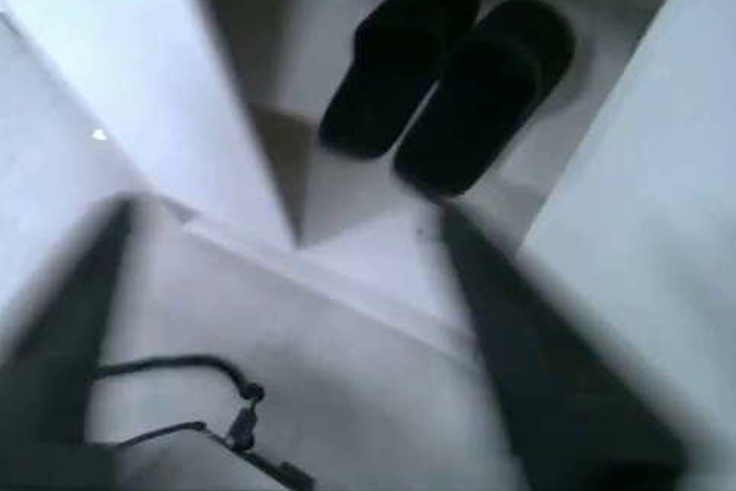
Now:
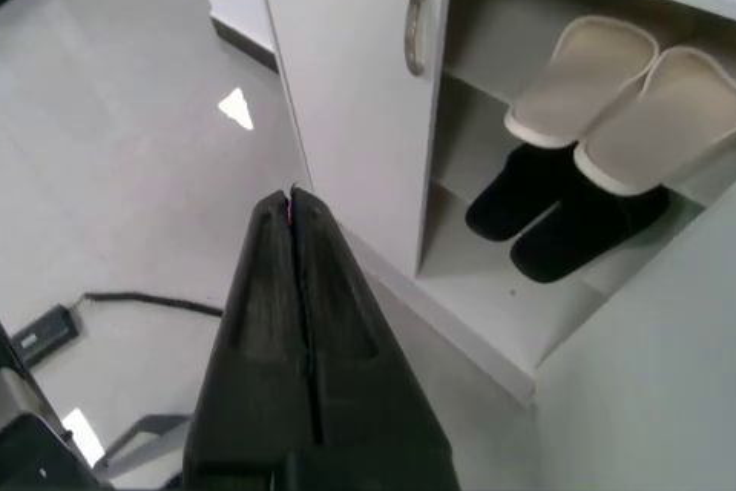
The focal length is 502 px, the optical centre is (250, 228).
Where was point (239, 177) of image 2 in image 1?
[73, 192]
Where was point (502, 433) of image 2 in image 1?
[458, 411]
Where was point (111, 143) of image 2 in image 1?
out of view
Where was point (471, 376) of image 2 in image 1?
[402, 352]
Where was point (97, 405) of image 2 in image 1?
out of view
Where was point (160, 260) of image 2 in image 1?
out of view
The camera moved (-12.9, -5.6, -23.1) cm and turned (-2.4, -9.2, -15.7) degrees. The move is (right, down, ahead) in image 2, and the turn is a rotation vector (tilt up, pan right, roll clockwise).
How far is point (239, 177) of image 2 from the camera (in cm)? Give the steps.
Match in image 1: (73, 192)
Lens distortion: small
Corrected for the turn = (73, 192) rotated by (2.4, 9.2, 15.7) degrees = (176, 139)
Parallax in x = 176 − 239 = -63 px
Pixels from centre = 176 − 250 = -74 px
Depth = (focal length × move right − pixels from centre × move ahead) ÷ parallax = (502 × (-12.9) − (-74) × (-23.1)) ÷ (-63) = (-6475.8 − 1709.4) ÷ (-63) = -8185.2 ÷ (-63) = 129.9 cm
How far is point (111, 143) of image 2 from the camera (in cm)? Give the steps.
Match in image 1: out of view, so can't triangulate
Estimated depth ≈ 146.9 cm
